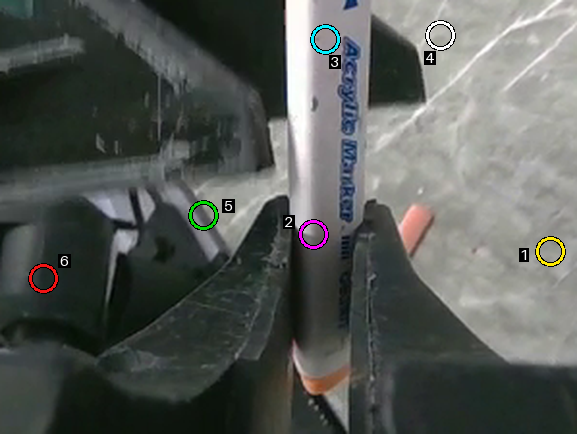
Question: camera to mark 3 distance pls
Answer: ~102 millimetres

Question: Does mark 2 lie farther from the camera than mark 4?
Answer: no

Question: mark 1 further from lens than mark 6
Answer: no

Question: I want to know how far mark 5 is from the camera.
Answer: ~554 millimetres

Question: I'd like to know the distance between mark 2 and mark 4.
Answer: ~329 millimetres

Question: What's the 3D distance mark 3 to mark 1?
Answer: ~265 millimetres

